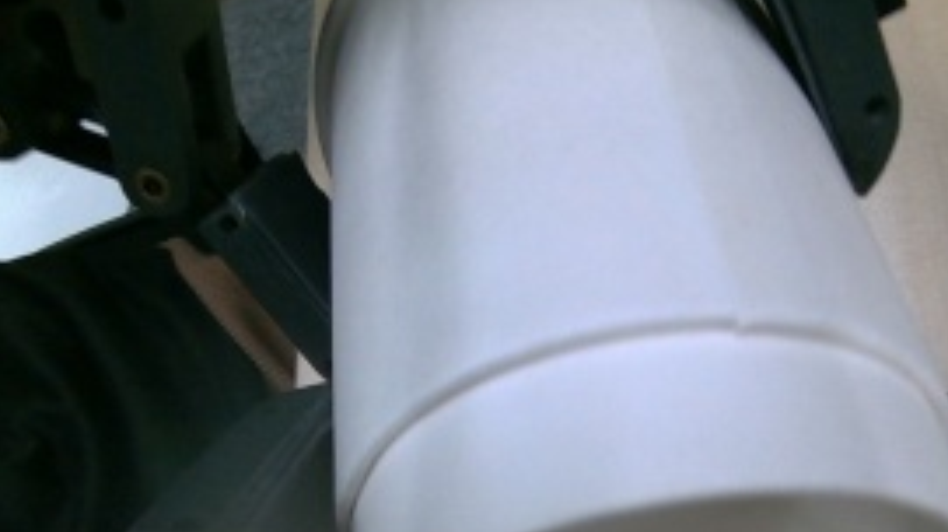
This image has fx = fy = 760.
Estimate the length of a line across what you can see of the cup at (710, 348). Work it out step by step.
Actual size ≈ 5.2 cm
Endpoints: (336, 368), (919, 337)
Size in pixels = √((919 - 336)² + (368 - 337)²) = 584 px
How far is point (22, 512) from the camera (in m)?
0.235
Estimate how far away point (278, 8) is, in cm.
115.2
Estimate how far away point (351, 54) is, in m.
0.091
